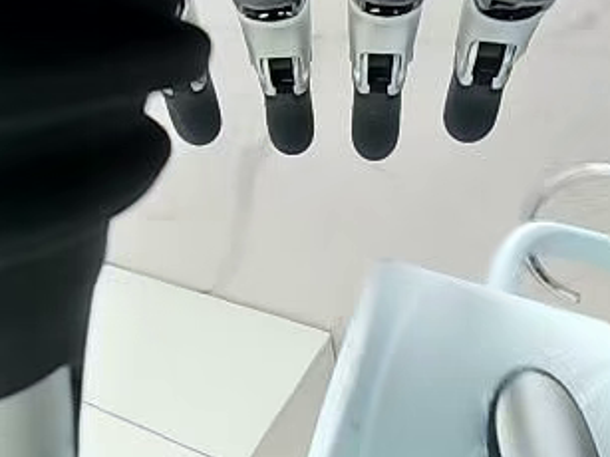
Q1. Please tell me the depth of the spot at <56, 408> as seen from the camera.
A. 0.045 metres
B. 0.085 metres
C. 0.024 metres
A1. B

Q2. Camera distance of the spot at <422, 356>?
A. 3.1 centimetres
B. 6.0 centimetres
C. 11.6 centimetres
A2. C

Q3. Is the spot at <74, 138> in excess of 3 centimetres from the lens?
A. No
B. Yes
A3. B

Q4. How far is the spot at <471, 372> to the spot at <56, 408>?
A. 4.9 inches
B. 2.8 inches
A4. B

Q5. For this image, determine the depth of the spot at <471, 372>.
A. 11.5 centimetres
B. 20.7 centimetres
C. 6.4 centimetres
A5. A

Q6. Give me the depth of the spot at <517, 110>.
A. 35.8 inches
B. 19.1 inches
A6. A

